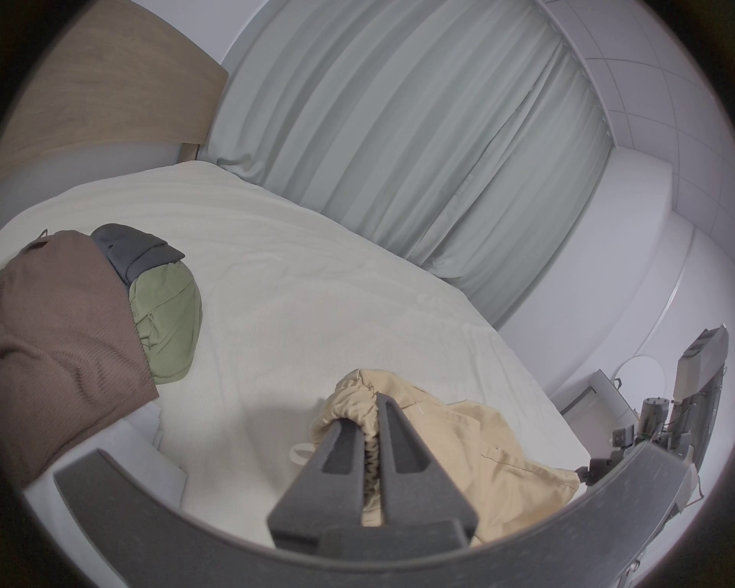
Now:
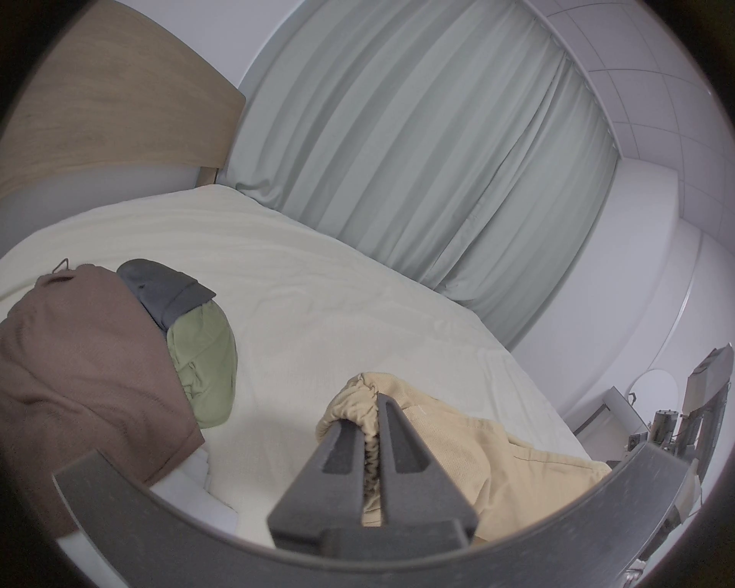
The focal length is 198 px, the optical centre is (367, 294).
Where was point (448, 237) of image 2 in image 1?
[435, 213]
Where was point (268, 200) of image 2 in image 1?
[250, 175]
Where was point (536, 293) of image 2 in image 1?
[524, 274]
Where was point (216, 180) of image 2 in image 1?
[197, 157]
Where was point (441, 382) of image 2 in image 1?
[422, 351]
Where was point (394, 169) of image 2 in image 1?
[379, 142]
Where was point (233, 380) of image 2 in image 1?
[194, 336]
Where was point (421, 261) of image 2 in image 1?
[407, 237]
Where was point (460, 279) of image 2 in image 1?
[446, 256]
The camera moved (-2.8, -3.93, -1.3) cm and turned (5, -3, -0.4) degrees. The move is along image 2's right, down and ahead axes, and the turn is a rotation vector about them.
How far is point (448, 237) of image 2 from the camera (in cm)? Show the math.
Same point in image 1: (435, 213)
Lens distortion: small
With the camera's turn undone = (435, 213) rotated by (-5, 3, 0.4) degrees = (445, 232)
Disparity in y = 232 - 237 = -5 px, too small to triangulate
Estimated depth: about 119.6 cm
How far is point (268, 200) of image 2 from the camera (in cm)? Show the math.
Same point in image 1: (250, 175)
Lens distortion: too large to triangulate
Estimated depth: about 93.3 cm
